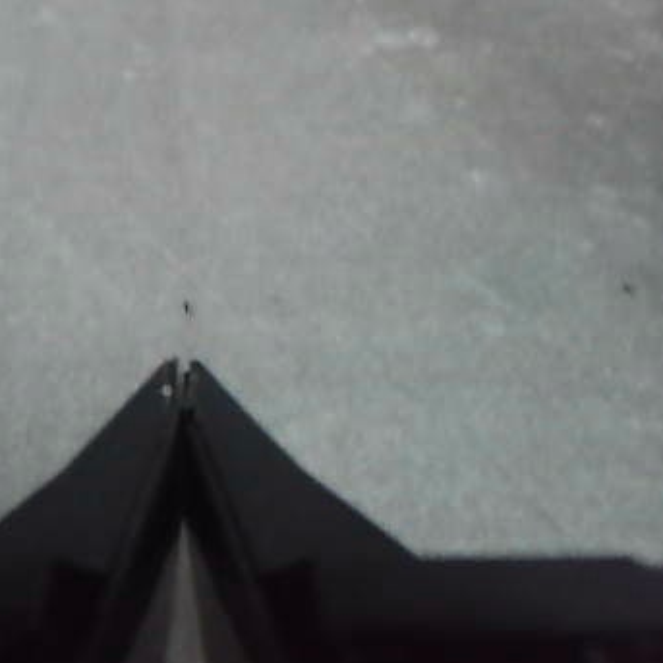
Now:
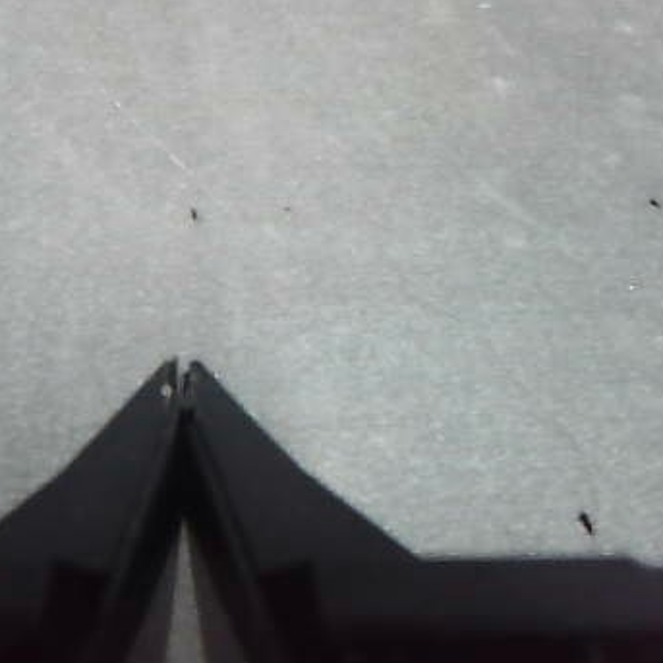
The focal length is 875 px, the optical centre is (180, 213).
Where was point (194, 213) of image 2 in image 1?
[186, 305]
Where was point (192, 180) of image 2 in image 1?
[184, 274]
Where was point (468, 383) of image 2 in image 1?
[452, 468]
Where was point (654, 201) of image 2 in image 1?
[627, 288]
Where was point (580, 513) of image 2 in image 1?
hidden
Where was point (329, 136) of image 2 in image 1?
[314, 229]
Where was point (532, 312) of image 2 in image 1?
[512, 396]
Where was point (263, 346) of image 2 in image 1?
hidden
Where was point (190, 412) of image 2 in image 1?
on the gripper
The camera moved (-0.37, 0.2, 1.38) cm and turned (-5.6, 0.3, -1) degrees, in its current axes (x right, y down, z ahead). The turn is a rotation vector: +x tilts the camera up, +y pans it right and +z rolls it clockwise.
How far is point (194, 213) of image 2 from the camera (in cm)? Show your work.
In image 1: (186, 305)
Lens distortion: small
Corrected for the turn = (186, 305) rotated by (5.6, -0.3, 1) degrees = (181, 219)
Shift in x = 181 - 194 = -13 px
Pixels from centre = 181 - 180 = 1 px
Depth = (focal length × move right - pixels from centre × move ahead) / shift = (875 × (-0.37) - 1 × 1.38) / (-13) = (-323.75 - 1.38) / (-13) = -325.13 / (-13) = 25.0 cm
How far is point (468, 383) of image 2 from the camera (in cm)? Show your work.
In image 1: (452, 468)
Lens distortion: small
Corrected for the turn = (452, 468) rotated by (5.6, -0.3, 1) degrees = (437, 382)
Shift in x = 437 - 468 = -31 px
Pixels from centre = 437 - 180 = 257 px
Depth = (focal length × move right - pixels from centre × move ahead) / shift = (875 × (-0.37) - 257 × 1.38) / (-31) = (-323.75 - 354.66) / (-31) = -678.41 / (-31) = 21.9 cm
